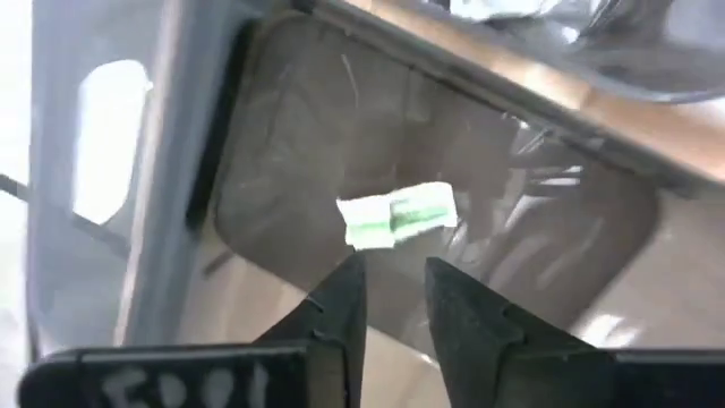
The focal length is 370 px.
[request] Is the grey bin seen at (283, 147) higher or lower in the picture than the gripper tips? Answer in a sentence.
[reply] The grey bin seen at (283, 147) is higher in the picture.
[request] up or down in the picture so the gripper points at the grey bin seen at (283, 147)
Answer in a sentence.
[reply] In the gripper's camera frame, the direction toward the grey bin seen at (283, 147) is up.
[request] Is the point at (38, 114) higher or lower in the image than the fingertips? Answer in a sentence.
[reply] The point at (38, 114) is higher in the image.
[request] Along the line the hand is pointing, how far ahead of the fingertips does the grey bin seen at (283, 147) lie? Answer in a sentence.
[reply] Moving straight along its axis, the tool tip reaches the level of the grey bin seen at (283, 147) after 6.9 cm.
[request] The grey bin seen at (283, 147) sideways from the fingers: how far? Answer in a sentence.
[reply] For the fingers to line up with the grey bin seen at (283, 147), the hand should shift 4.7 cm left.
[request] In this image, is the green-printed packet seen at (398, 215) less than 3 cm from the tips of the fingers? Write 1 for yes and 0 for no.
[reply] 0
